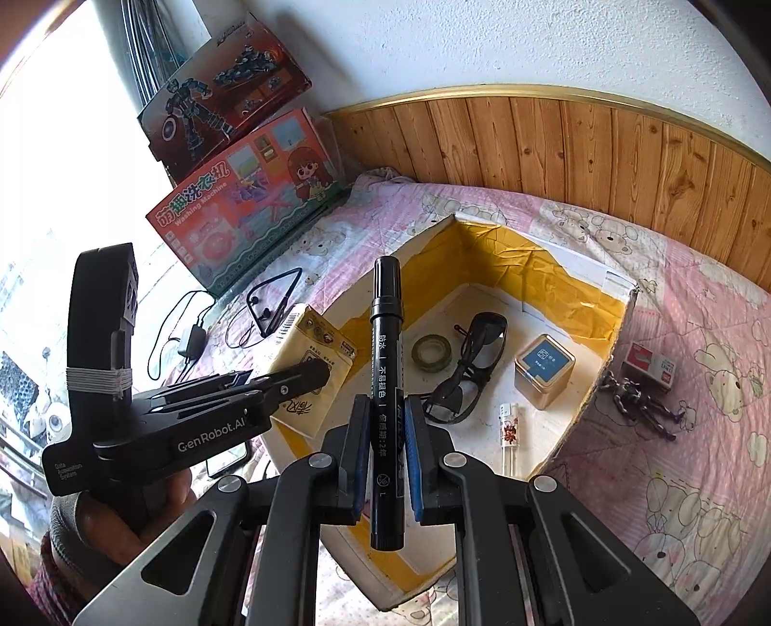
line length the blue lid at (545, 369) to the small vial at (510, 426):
6.6 cm
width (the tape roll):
4.8 cm
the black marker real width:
1.2 cm
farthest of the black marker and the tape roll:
the tape roll
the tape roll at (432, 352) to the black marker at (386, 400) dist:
23.8 cm
